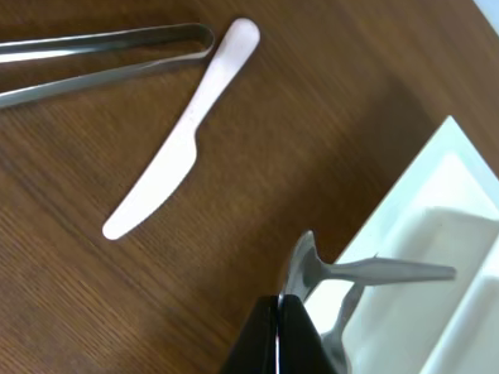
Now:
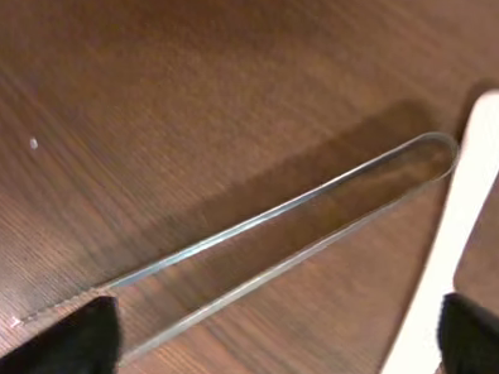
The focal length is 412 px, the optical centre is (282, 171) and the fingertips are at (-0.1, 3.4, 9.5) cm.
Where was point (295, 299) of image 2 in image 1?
[68, 124]
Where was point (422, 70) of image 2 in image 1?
out of view
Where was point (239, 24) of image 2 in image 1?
out of view
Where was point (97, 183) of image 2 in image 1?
out of view
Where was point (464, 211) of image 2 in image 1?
[213, 87]
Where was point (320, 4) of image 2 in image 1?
out of view
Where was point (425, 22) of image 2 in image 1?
out of view
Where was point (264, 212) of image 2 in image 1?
[57, 39]
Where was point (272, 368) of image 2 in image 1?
[33, 176]
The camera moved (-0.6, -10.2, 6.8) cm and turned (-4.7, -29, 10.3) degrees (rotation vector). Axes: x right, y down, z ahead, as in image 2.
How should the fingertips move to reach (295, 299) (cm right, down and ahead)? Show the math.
Match in image 1: (68, 124)
Lens distortion: small
With the camera's turn undone = (68, 124) rotated by (4.7, 29, -10.3) degrees = (284, 114)
Shift in y = 114 - 299 = -185 px
Pixels from centre = 114 - 171 = -57 px
Depth = (focal length * move down - pixels from centre * move ahead) / shift = (412 * (-10.2) - (-57) * 6.8) / (-185) = (-4202.4 - (-387.6)) / (-185) = -3814.8 / (-185) = 20.6 cm
Right of the camera = (x - centre x) * depth / focal length = (295 - 282) * 20.6 / 412 = 0.7 cm
Down from the camera = (y - centre y) * depth / focal length = (299 - 171) * 20.6 / 412 = 6.4 cm
Offset = (right, down, depth) - fingertips = (0.7, 6.4, 20.6) - (-0.1, 3.4, 9.5) = (0.8, 3.0, 11.1) cm
Would closing now pinch that exact spot? no
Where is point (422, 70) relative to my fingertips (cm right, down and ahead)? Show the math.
Match in image 1: out of view, so can't triangulate
Depth by eye ≈ 21.5 cm
Right of the camera = (x - centre x) * depth / focal length = (422 - 282) * 21.5 / 412 = 7.3 cm
Down from the camera = (y - centre y) * depth / focal length = (70 - 171) * 21.5 / 412 = -5.3 cm
Offset = (right, down, depth) - fingertips = (7.3, -5.3, 21.5) - (-0.1, 3.4, 9.5) = (7.4, -8.7, 12.0) cm
Would closing now pinch that exact spot? no
